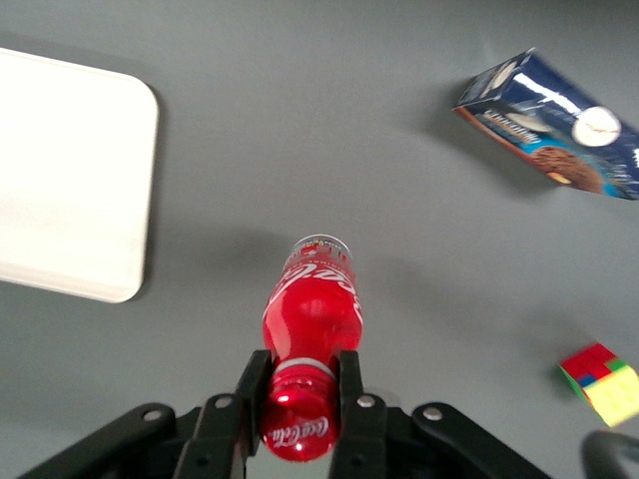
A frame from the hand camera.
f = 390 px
Quick one: depth of the bottle at pixel (x=312, y=305)? Roughly is fine. Say it as you would aloud.
eighteen centimetres
Tell me the distance between the spot at (x=226, y=16) and the colour cube at pixel (x=599, y=382). Roughly is fine. Say it as you would aloud.
fifty-eight centimetres
Where along the depth axis is the colour cube at pixel (x=599, y=382), counting from the camera? Roughly is fine. Say it as you would aloud.
forty-three centimetres
Say the depth of the spot at (x=456, y=191). Roughly is fine. Say it as you would aloud.
forty-four centimetres
